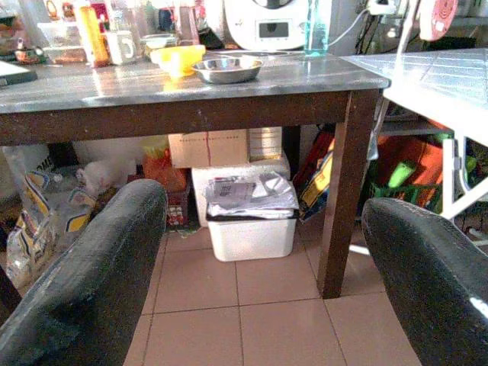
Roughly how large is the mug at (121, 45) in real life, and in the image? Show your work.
True span ≈ 7.3 cm
Edge pixels: (109, 49), (134, 43)
Apparent span = √((134 − 109)² + (49 − 43)²) = 26 px
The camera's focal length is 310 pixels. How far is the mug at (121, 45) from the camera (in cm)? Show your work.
Distance from the camera = focal length × true span ÷ apparent span = 310 × 7.3 ÷ 26 = 87.0 cm
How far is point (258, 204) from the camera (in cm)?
107.6
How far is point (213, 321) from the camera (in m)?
0.997
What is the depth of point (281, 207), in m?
1.063
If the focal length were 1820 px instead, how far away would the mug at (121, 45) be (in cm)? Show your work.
Distance from the camera = focal length × true span ÷ apparent span = 1820 × 7.3 ÷ 26 = 511.0 cm
